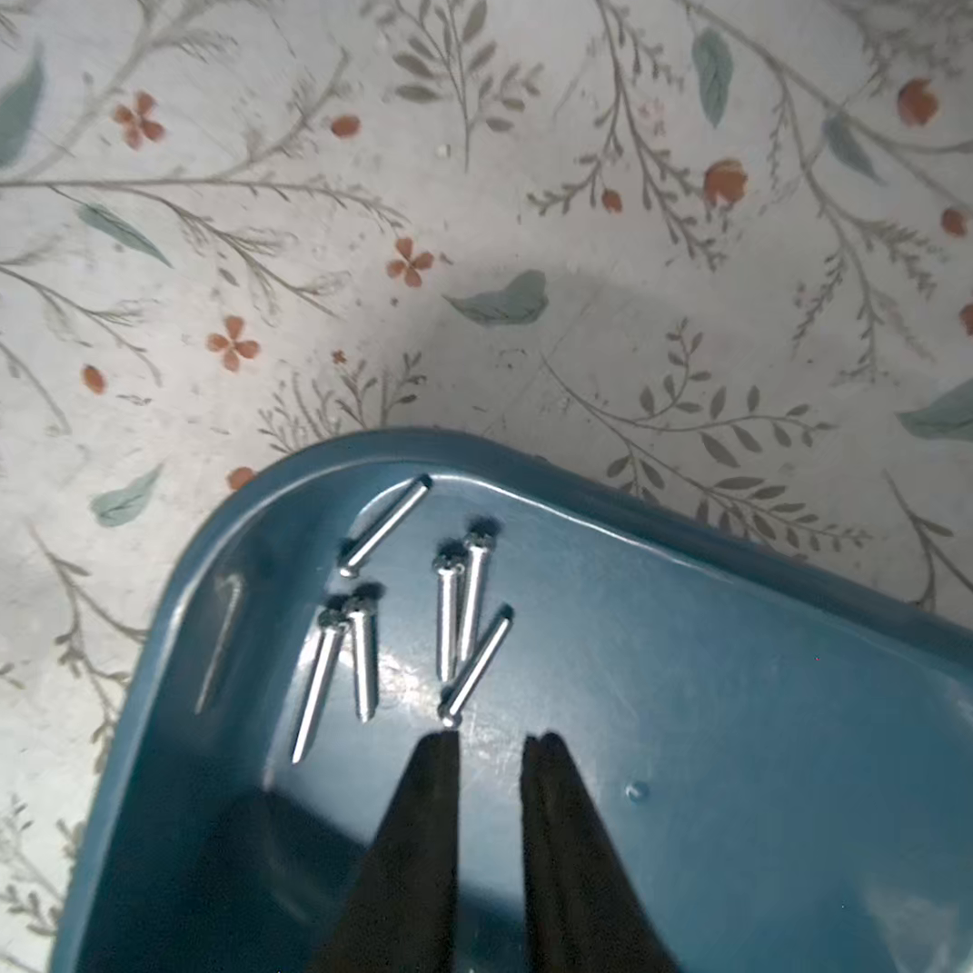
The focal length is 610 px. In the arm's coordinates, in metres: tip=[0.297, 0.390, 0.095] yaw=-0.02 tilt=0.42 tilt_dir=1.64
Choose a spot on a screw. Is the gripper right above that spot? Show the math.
Screw: pixel (452, 566)
Spot straight below the gripper: (515, 596)
Gap right in the image ~ -0.017 m
Gap up in the image ~ 0.010 m
Image right, in the arm's axes = (cos(yaw), sin(yaw)) = (cos(-0.02), sin(-0.02)) = (1.000, -0.020)
Image up, in the arm's axes = (-sin(yaw), cos(yaw)) = (0.020, 1.000)
Move = gap right * image right + gap up * image up = -0.017 * (1.000, -0.020) + 0.010 * (0.020, 1.000) = (-0.017, 0.010) m
New position = tip + move = (0.297, 0.390) + (-0.017, 0.010) = (0.280, 0.400) m
Distance to move = sqrt((-0.017)**2 + 0.010**2) = 0.01972 m
Lined up (within 0.02 m)? 0.01972 < 0.02, so yes
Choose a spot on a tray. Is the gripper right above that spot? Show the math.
Tray: pixel (870, 797)
Spot straight below the gripper: (515, 596)
Gap right in the image ~ 0.103 m
Gap up in the image ~ -0.054 m
Image right, in the arm's axes = (cos(yaw), sin(yaw)) = (cos(-0.02), sin(-0.02)) = (1.000, -0.020)
Image up, in the arm's axes = (-sin(yaw), cos(yaw)) = (0.020, 1.000)
Move = gap right * image right + gap up * image up = 0.103 * (1.000, -0.020) + (-0.054) * (0.020, 1.000) = (0.102, -0.056) m
New position = tip + move = (0.297, 0.390) + (0.102, -0.056) = (0.399, 0.334) m
Distance to move = sqrt(0.102**2 + (-0.056)**2) = 0.116 m
Lined up (within 0.02 m)? 0.116 >= 0.02, so no
